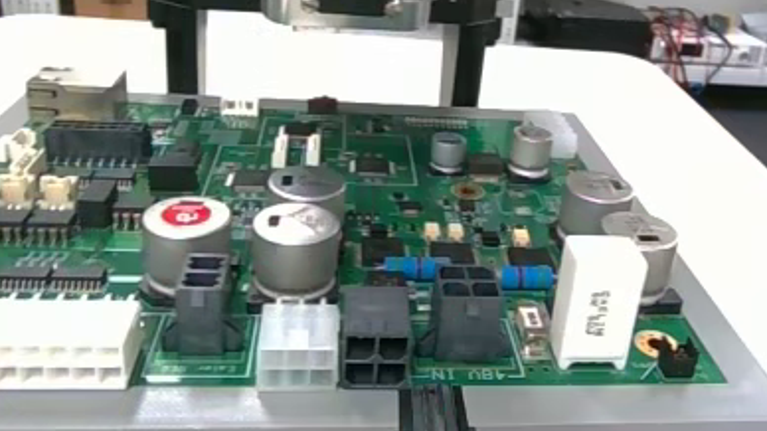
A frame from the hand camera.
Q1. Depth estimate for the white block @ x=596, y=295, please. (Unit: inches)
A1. 6.0in

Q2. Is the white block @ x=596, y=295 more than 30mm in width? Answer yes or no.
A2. no

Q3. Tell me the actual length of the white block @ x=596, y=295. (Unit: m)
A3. 0.027m

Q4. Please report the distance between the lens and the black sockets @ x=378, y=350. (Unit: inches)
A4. 5.7in

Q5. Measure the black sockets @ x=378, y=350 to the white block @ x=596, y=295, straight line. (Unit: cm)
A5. 4.4cm

